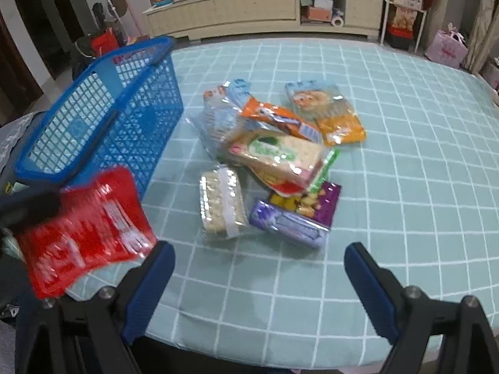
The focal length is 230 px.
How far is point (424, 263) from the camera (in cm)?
19.3
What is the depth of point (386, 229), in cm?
22.2
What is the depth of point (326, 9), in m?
1.208
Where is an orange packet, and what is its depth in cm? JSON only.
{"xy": [280, 117], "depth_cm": 27.1}
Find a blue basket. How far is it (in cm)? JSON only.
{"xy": [118, 115], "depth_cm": 18.9}
